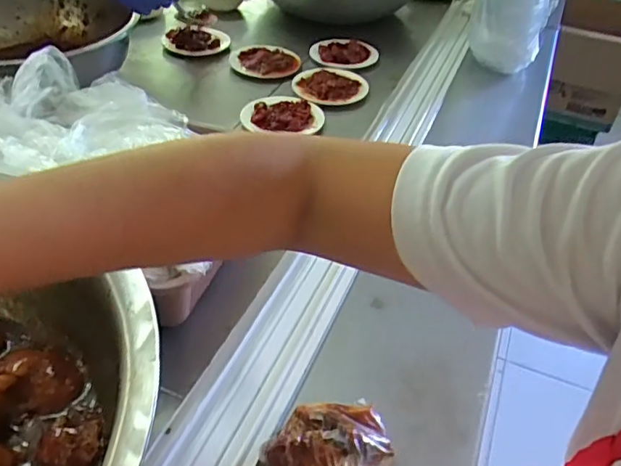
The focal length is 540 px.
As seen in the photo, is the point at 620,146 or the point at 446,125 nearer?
the point at 620,146

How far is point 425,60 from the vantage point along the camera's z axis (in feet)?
3.82

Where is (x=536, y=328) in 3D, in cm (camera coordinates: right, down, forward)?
(11.5, 4.9, 27.7)

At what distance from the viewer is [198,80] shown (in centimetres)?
107.6

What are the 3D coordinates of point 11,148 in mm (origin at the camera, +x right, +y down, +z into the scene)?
(-344, -97, 612)

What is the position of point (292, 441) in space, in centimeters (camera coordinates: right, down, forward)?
(-1.6, 18.4, 47.5)

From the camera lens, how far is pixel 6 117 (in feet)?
2.19

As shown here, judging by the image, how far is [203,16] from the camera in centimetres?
113.1

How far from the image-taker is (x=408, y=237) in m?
0.27

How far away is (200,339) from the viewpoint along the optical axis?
1.966ft

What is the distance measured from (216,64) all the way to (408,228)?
95.4 cm

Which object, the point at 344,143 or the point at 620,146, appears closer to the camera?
the point at 620,146

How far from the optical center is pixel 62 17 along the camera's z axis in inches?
43.19

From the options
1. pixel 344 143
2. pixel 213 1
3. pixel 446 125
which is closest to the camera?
pixel 344 143

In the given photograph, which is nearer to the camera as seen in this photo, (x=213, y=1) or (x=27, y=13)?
(x=27, y=13)

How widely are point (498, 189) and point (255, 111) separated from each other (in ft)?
2.48

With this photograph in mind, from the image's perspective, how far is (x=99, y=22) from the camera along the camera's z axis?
1.13m

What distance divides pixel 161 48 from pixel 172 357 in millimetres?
787

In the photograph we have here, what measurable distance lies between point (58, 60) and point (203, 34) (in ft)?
1.56

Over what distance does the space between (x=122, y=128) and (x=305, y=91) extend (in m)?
0.43

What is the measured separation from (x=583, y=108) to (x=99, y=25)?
6.726ft

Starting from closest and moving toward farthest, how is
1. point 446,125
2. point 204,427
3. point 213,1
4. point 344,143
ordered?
point 344,143
point 204,427
point 446,125
point 213,1

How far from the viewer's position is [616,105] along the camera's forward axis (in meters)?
2.47
